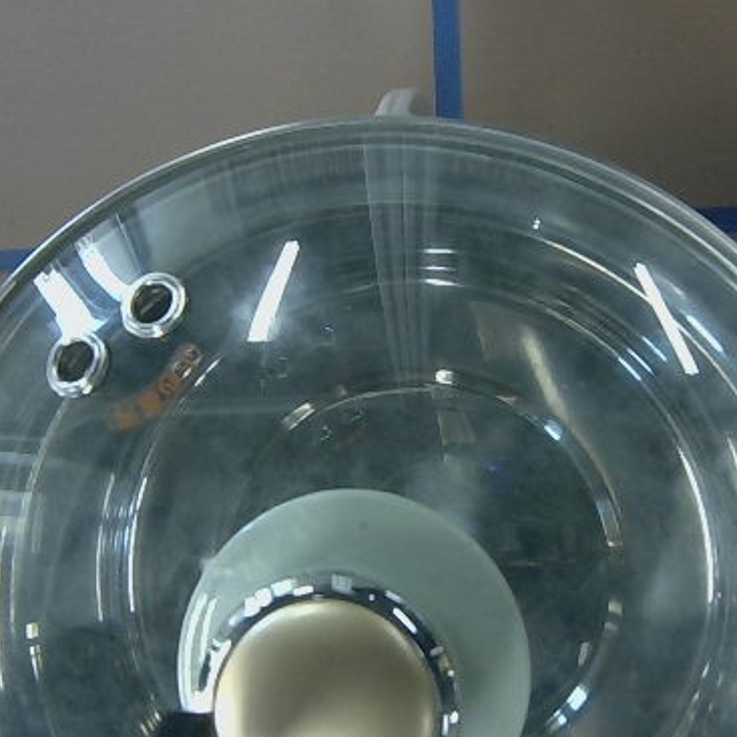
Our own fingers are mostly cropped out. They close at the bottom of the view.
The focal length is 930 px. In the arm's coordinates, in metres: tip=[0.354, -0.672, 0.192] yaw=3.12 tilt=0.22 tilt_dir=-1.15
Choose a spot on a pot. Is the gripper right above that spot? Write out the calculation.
Pot: pixel (350, 537)
Where the gripper would land: (491, 713)
Gap right in the image ~ -0.026 m
Gap up in the image ~ 0.031 m
Image right, in the arm's axes = (cos(yaw), sin(yaw)) = (cos(3.12), sin(3.12)) = (-1.000, 0.022)
Image up, in the arm's axes = (-sin(yaw), cos(yaw)) = (-0.022, -1.000)
Move = gap right * image right + gap up * image up = -0.026 * (-1.000, 0.022) + 0.031 * (-0.022, -1.000) = (0.025, -0.032) m
Goal = tip + move = (0.354, -0.672) + (0.025, -0.032) = (0.379, -0.704) m
Length of the move = sqrt(0.025**2 + (-0.032)**2) = 0.041 m
Lined up (within 0.02 m)? 0.041 >= 0.02, so no
